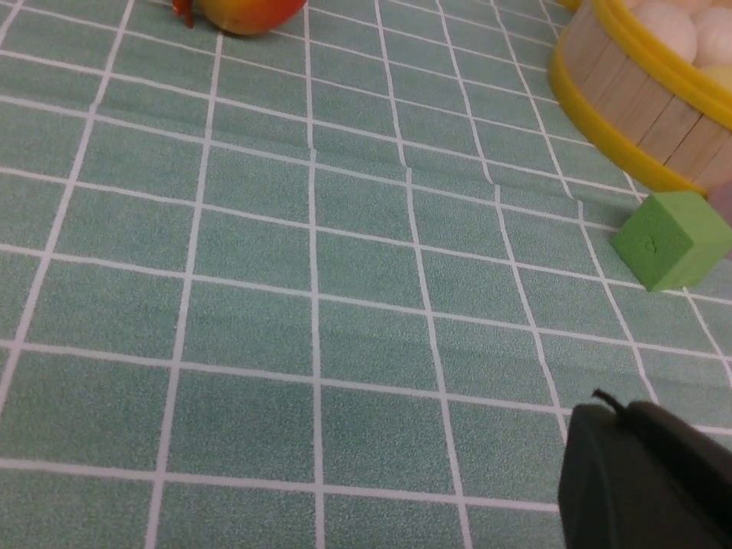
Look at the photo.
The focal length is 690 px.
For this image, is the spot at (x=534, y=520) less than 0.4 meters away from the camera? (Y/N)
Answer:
Y
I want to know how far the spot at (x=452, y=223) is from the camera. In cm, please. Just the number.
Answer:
32.7
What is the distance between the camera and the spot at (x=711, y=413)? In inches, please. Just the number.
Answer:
11.6
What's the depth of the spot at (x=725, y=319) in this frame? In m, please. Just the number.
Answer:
0.344
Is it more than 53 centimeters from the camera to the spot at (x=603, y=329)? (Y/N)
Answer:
N
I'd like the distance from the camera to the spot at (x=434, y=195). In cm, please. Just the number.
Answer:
33.5
